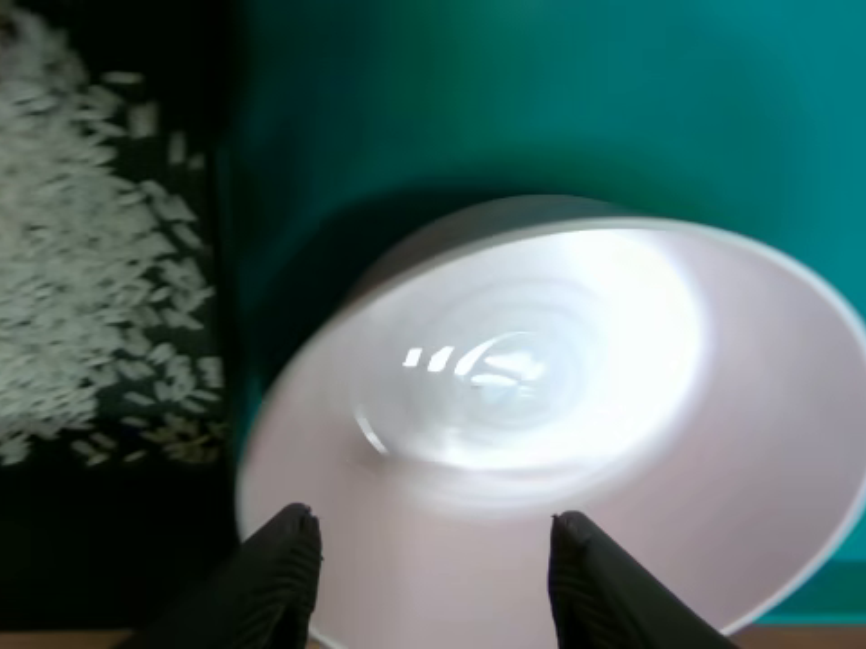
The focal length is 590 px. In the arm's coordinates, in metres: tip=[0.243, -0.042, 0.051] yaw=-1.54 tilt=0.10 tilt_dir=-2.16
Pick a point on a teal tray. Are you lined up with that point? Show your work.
Teal tray: pixel (792, 123)
Spot straight below the gripper: (414, 349)
Error right in the picture ~ 0.079 m
Error up in the picture ~ 0.055 m
Picture right, in the arm's axes = (cos(yaw), sin(yaw)) = (cos(-1.54), sin(-1.54)) = (0.031, -1.000)
Picture up, in the arm's axes = (-sin(yaw), cos(yaw)) = (1.000, 0.031)
Move = error right * picture right + error up * picture up = 0.079 * (0.031, -1.000) + 0.055 * (1.000, 0.031) = (0.057, -0.077) m
New position = tip + move = (0.243, -0.042) + (0.057, -0.077) = (0.300, -0.119) m
Length of the move = sqrt(0.057**2 + (-0.077)**2) = 0.096 m
Lined up (within 0.02 m)? 0.096 >= 0.02, so no
